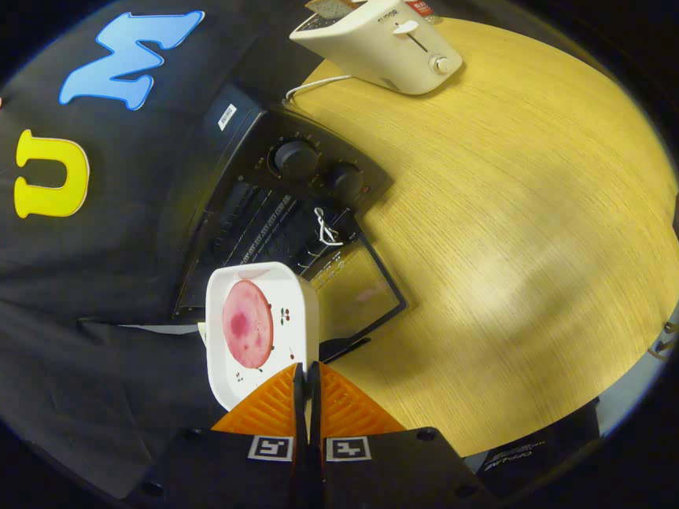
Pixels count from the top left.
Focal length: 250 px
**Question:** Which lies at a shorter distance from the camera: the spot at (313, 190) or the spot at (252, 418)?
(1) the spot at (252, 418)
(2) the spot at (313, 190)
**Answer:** (1)

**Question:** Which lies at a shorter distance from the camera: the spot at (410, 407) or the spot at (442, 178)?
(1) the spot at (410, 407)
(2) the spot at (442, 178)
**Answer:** (1)

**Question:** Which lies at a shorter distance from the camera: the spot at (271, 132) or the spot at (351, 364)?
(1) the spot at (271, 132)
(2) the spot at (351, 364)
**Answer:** (1)

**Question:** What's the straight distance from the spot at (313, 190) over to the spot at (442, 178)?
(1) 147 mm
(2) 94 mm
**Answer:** (1)

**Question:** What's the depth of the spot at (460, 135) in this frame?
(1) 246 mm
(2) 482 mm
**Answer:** (1)

